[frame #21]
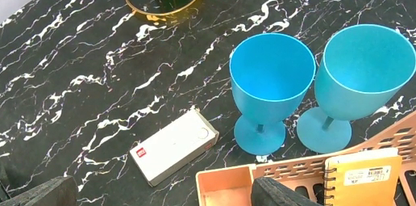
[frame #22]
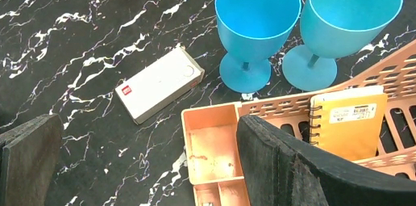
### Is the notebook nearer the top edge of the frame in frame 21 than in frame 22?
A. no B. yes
A.

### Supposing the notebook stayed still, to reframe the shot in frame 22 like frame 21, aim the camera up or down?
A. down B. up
B.

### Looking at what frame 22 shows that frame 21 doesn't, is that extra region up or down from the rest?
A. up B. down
B.

